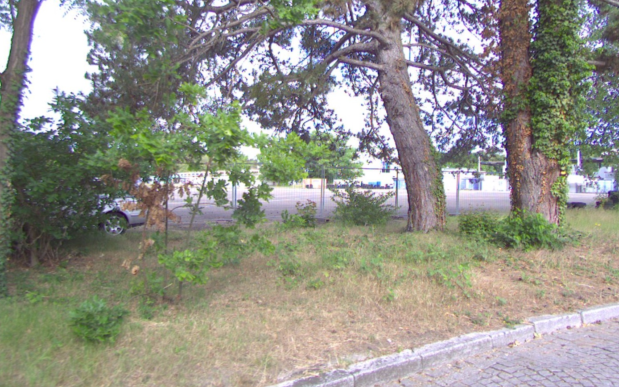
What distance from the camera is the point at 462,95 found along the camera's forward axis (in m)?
14.5

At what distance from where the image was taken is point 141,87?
23.5ft

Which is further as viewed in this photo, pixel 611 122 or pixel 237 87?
pixel 611 122

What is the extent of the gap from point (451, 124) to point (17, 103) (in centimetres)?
1325

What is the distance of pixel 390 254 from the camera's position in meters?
6.69

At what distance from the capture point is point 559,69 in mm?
8423

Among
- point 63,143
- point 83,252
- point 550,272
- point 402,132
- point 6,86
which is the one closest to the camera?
point 6,86

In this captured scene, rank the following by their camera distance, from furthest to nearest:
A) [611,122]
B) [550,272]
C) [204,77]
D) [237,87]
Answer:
[611,122], [237,87], [204,77], [550,272]

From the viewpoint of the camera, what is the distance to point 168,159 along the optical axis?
3.81 metres

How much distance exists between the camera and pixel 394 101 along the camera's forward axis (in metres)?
10.2

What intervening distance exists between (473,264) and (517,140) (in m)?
3.35

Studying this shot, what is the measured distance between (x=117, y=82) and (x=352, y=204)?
9062mm

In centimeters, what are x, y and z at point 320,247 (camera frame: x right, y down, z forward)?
(16, 80, 687)

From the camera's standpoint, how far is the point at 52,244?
23.3 feet

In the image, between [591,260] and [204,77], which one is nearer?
[591,260]

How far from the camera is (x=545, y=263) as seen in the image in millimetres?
7037

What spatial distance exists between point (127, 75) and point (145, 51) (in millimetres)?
3827

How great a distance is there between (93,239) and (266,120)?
374 inches

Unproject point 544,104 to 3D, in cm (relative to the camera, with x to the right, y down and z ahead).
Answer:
(440, -161, 856)

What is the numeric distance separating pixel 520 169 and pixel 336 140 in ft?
29.6

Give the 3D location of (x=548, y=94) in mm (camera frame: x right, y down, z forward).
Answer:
(4446, -1777, 8494)

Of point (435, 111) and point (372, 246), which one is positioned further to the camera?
point (435, 111)

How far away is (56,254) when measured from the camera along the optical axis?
667 cm
